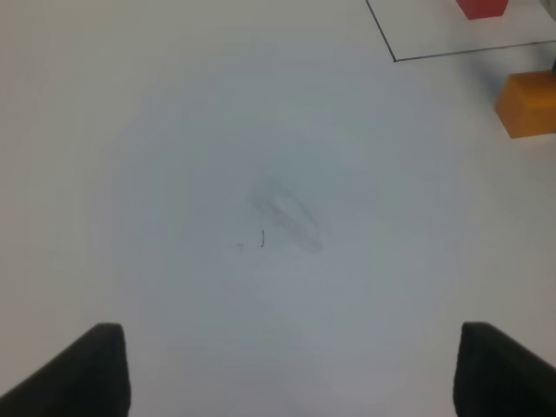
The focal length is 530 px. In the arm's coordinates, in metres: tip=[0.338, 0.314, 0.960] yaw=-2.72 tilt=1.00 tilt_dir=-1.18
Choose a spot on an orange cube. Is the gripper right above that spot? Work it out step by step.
Orange cube: at (526, 108)
Where the gripper would land: below the image
Error right in the image ≈ 0.209 m
Error up in the image ≈ 0.272 m
Image right, in the arm's axes = (cos(yaw), sin(yaw)) = (cos(-2.72), sin(-2.72)) = (-0.912, -0.409)
Image up, in the arm's axes = (-sin(yaw), cos(yaw)) = (0.409, -0.912)
Move = error right · image right + error up · image up = 0.209 · (-0.912, -0.409) + 0.272 · (0.409, -0.912) = (-0.079, -0.334) m
New position = tip + move = (0.338, 0.314) + (-0.079, -0.334) = (0.259, -0.020) m
Length of the move = √((-0.079)² + (-0.334)²) = 0.343 m
Lined up (within 0.02 m)? 0.343 ≥ 0.02, so no
